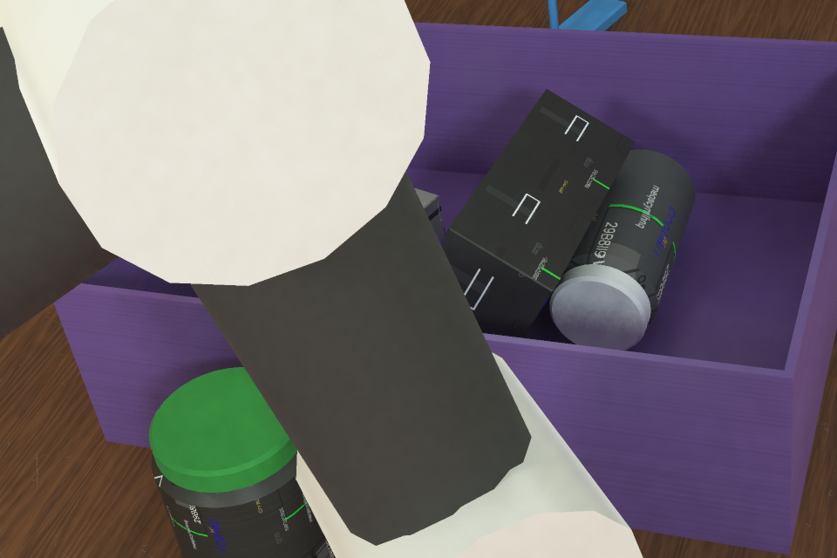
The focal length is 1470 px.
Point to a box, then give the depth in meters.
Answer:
(532, 213), 0.791 meters

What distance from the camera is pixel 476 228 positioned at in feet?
2.499

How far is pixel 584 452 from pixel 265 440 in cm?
16.1

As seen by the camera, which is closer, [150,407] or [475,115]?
[150,407]

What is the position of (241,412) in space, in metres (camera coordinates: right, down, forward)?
(-0.088, 0.066, 0.728)

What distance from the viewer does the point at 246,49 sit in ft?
1.196

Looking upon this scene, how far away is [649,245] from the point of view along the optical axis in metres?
0.857

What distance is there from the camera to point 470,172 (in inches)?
40.80

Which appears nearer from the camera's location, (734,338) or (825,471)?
(825,471)

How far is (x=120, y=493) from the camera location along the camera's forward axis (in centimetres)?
83.8

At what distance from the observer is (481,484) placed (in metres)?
0.509

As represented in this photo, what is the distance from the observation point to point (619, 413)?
714 millimetres

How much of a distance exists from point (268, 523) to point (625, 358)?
0.630 feet

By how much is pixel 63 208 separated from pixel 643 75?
0.582 metres

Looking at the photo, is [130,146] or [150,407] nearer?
[130,146]

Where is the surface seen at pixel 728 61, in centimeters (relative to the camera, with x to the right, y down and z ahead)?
(19.2, -13.5, 91.1)

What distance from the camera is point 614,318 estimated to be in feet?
2.766

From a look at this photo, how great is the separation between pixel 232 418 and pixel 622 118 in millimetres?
372
